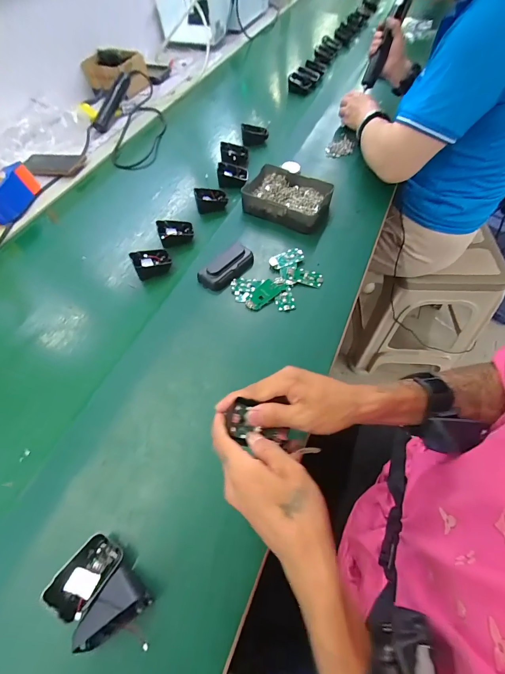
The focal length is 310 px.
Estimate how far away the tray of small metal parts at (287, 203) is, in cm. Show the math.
Endpoints: (244, 185), (328, 212)
True span: about 18.0 cm
Span in the image = sqrt((328 - 244)^2 + (212 - 185)^2) = 88 px
Depth = focal length * true span / span in the image = 310 * 18.0 / 88 = 63.4 cm
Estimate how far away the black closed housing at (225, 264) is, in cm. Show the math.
Endpoints: (202, 286), (250, 250)
True span: about 10.6 cm
Span in the image = sqrt((250 - 202)^2 + (286 - 250)^2) = 60 px
Depth = focal length * true span / span in the image = 310 * 10.6 / 60 = 54.8 cm
